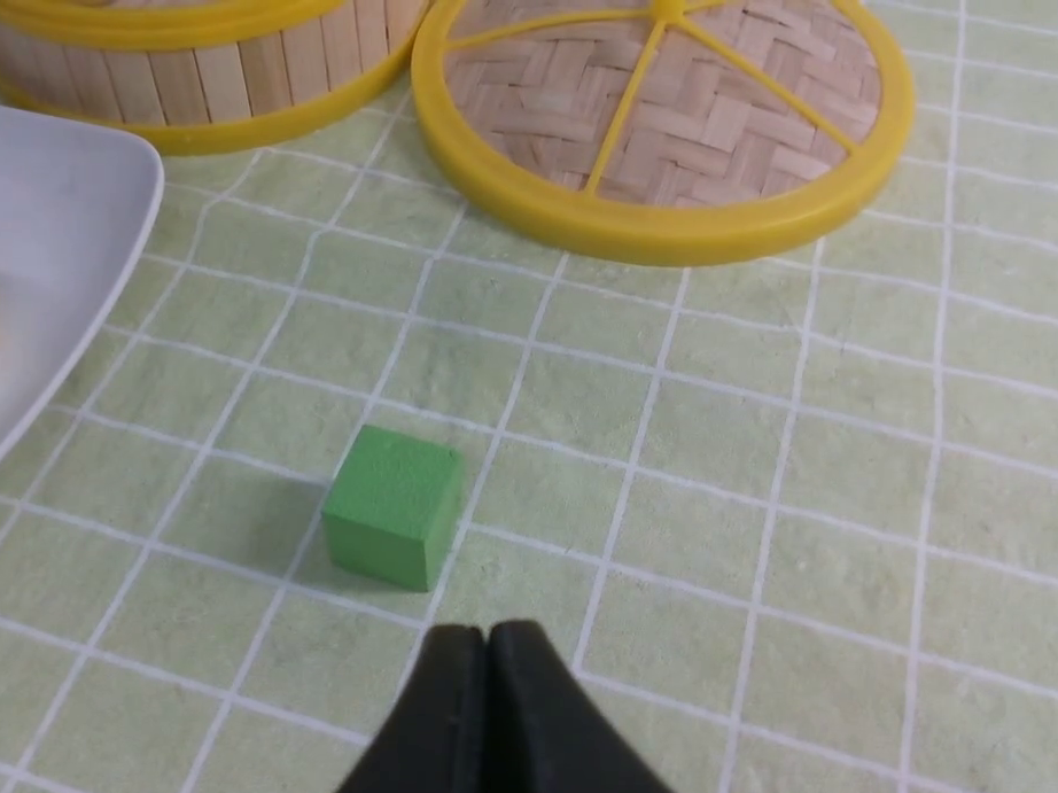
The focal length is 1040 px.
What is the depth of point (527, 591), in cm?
34.0
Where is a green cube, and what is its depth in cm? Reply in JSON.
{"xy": [394, 503], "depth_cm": 31.8}
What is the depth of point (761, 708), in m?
0.316
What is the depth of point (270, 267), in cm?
42.9
